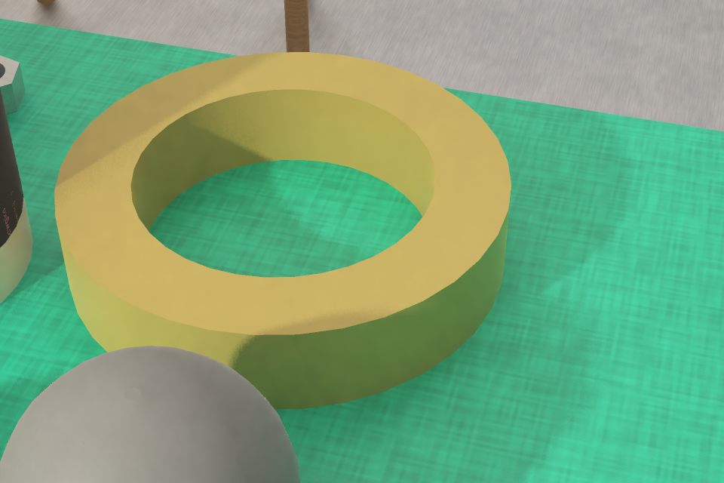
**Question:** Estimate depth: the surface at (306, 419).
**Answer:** approx. 30.1 cm

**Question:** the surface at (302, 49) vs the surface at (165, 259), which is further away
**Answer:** the surface at (302, 49)

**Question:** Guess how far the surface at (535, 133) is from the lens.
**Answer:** approx. 38.4 cm

